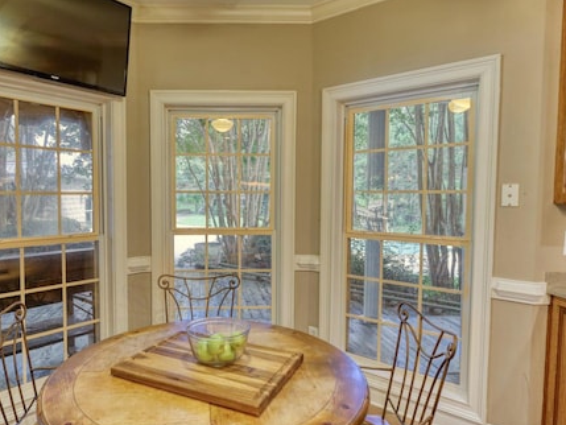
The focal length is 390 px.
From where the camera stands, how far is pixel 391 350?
2.78 metres

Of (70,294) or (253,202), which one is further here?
(253,202)

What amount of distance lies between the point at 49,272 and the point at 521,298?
2702mm

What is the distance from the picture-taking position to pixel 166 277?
277 cm

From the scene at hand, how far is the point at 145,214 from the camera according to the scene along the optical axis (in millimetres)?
2681

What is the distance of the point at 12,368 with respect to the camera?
2.14 m

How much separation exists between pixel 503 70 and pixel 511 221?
79cm

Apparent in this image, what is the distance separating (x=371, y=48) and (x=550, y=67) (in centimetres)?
95

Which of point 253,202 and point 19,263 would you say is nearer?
point 19,263

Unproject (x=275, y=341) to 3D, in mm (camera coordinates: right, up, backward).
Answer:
(-44, -570, -1743)

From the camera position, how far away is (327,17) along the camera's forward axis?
274cm

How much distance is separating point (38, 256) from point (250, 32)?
204 cm

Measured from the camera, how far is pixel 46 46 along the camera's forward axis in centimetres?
203

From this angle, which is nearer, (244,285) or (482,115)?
(482,115)

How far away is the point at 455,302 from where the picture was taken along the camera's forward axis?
255 centimetres

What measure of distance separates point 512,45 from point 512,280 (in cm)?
123

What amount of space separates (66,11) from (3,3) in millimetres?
345

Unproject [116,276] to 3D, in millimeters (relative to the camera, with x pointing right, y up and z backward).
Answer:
(-1146, -440, -2554)

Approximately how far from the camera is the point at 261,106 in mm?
2794

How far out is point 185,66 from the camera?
105 inches

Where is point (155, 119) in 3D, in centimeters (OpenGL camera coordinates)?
(-90, 65, -265)
